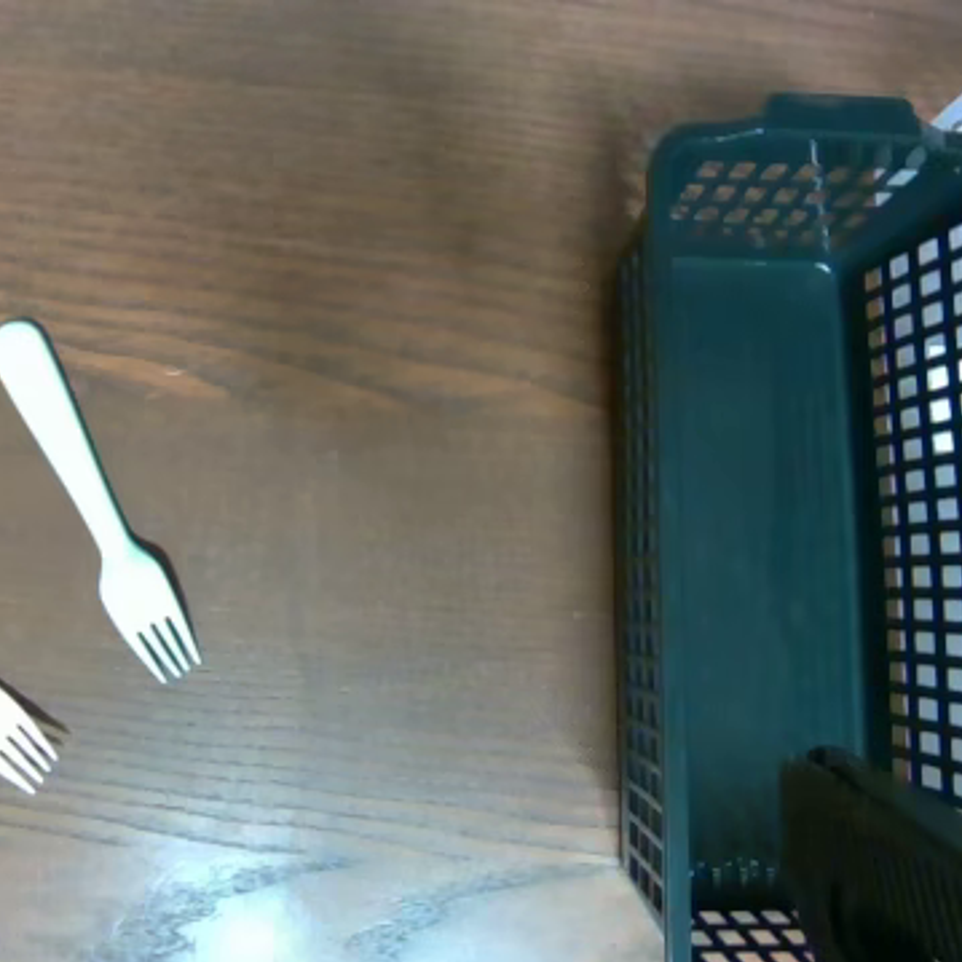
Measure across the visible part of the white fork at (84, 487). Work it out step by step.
Real size: about 16.2 cm
Edges: (2, 324), (179, 677)
Apparent size = sqrt((179 - 2)^2 + (677 - 324)^2) = 395 px
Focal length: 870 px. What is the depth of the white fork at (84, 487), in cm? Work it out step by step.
Depth = focal length * real size / apparent size = 870 * 16.2 / 395 = 35.7 cm
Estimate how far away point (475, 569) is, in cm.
35.9
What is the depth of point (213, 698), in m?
0.349
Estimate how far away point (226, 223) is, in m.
0.372
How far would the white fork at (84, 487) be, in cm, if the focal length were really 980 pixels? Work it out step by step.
Depth = focal length * real size / apparent size = 980 * 16.2 / 395 = 40.2 cm
